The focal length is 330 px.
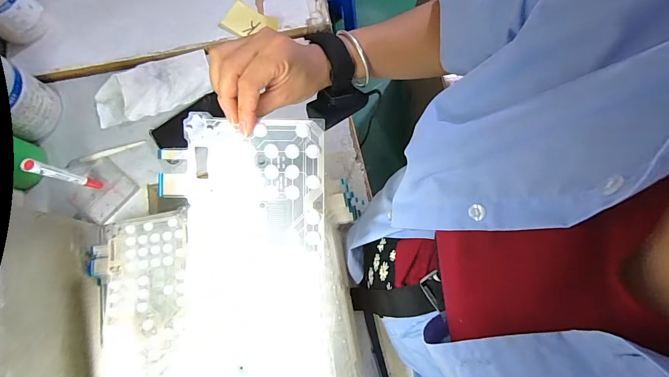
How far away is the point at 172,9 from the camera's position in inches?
26.51

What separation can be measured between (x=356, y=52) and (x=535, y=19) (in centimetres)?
18.4

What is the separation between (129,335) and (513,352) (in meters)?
0.495

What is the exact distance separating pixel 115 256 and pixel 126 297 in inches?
2.63

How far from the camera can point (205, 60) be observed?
627 millimetres

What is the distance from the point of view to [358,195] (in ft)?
1.803

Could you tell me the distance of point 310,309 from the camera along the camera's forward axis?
0.411m

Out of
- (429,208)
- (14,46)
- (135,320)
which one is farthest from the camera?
(14,46)

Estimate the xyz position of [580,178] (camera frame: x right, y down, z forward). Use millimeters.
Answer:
(134, -5, 179)

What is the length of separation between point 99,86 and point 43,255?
336 mm

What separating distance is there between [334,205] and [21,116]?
0.537 m

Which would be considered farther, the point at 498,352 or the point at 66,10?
the point at 66,10

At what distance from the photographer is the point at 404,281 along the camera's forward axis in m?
0.351

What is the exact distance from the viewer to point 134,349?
1.506 feet

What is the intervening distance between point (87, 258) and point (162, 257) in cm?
12.3

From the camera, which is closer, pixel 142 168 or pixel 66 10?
pixel 142 168

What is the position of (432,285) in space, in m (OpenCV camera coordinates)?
(0.098, 0.096, 0.326)

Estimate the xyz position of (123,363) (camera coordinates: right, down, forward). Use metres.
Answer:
(-0.293, 0.244, 0.456)

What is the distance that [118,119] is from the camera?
0.598 meters

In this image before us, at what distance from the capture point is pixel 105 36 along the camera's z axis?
66.9 centimetres

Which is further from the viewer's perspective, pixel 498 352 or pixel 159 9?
pixel 159 9

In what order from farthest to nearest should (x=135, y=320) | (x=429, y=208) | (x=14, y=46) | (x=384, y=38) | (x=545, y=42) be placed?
(x=14, y=46) > (x=135, y=320) > (x=384, y=38) > (x=429, y=208) > (x=545, y=42)

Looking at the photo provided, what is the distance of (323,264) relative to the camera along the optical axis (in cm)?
44.3
